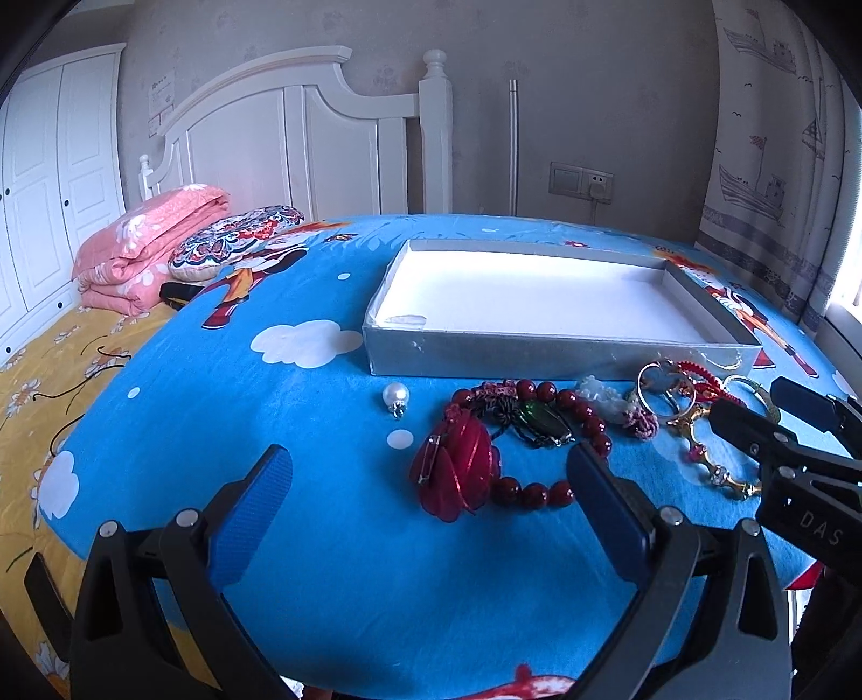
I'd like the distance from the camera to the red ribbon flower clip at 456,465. 4.4 in
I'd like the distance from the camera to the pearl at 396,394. 6.6 in
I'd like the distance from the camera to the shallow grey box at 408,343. 7.0 in
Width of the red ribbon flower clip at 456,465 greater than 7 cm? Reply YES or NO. NO
